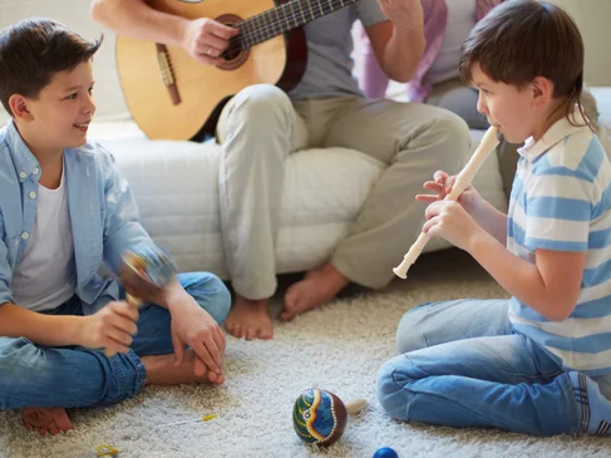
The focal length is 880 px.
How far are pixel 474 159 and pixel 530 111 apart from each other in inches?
4.1

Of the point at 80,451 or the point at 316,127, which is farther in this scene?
the point at 316,127

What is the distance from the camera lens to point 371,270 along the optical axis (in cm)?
174

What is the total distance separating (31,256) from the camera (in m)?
1.39

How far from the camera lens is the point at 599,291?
3.99ft

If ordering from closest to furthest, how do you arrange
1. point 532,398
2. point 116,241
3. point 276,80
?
point 532,398
point 116,241
point 276,80

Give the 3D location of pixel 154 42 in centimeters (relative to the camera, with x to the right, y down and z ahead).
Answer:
(-32, -40, 185)

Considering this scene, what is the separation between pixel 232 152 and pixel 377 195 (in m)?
0.30

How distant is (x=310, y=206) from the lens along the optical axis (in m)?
1.72

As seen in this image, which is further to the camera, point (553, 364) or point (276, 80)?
point (276, 80)

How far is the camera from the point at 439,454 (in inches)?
46.6

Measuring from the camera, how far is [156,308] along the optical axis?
1473 mm

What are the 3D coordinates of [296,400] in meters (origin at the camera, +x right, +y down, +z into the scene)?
(-0.01, 0.24, 1.24)

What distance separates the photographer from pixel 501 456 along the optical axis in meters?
1.17

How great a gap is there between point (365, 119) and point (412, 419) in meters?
0.74

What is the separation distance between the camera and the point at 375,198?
1734 millimetres

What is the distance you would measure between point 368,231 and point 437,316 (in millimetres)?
328

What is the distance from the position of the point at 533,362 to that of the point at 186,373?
21.4 inches

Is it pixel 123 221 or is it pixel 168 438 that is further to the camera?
pixel 123 221

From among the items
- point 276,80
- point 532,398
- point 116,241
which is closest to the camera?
point 532,398

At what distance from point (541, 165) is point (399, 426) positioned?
1.39 ft

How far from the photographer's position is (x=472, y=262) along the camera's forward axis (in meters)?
2.01

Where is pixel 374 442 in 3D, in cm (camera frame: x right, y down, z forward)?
(10, 30, 123)
